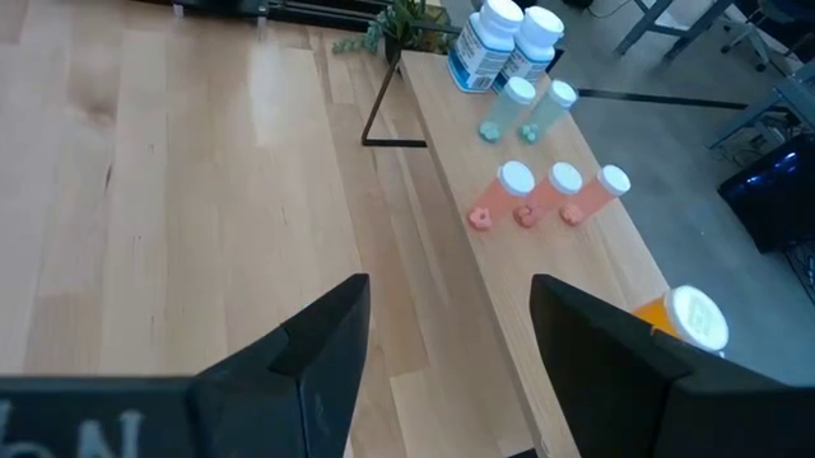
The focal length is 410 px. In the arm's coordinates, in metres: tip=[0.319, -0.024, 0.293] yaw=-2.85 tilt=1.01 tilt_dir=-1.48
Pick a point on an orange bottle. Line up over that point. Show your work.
Orange bottle: at (689, 316)
Where the gripper would land: (305, 444)
Gap right in the picture ≈ 0.220 m
Gap up in the picture ≈ 0.060 m
Picture right, in the arm's axes = (cos(yaw), sin(yaw)) = (cos(-2.85), sin(-2.85)) = (-0.958, -0.287)
Picture up, in the arm's axes = (-sin(yaw), cos(yaw)) = (0.287, -0.958)
Move = gap right · picture right + gap up · picture up = 0.220 · (-0.958, -0.287) + 0.060 · (0.287, -0.958) = (-0.194, -0.121) m
Target = tip + move = (0.319, -0.024) + (-0.194, -0.121) = (0.125, -0.145) m
Length of the move = √((-0.194)² + (-0.121)²) = 0.229 m
Lined up already (within 0.02 m)? 0.229 ≥ 0.02, so no
